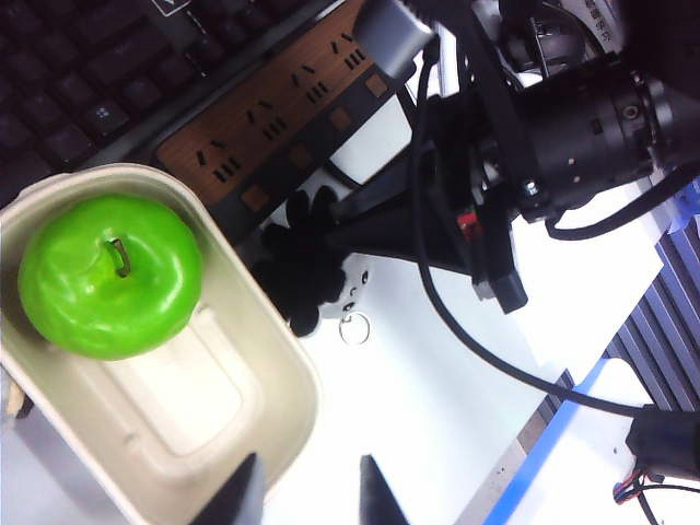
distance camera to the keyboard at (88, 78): 25.3 cm
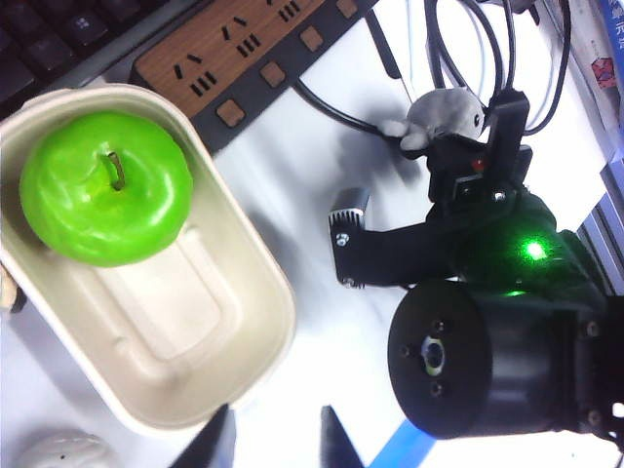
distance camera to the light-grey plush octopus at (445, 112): 32.5 cm
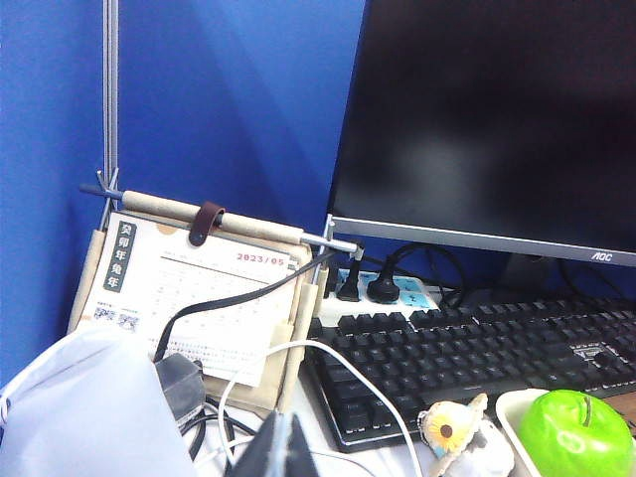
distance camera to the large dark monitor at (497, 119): 41.5 cm
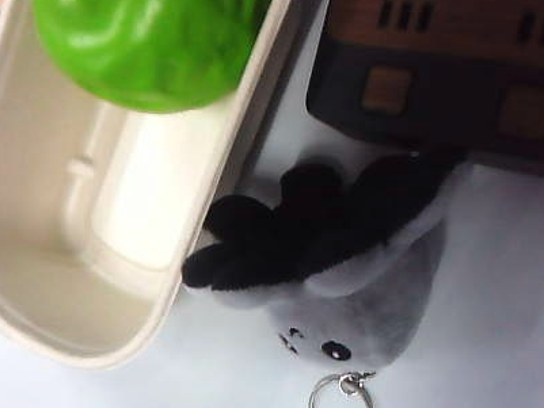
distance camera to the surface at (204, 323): 25.9 cm
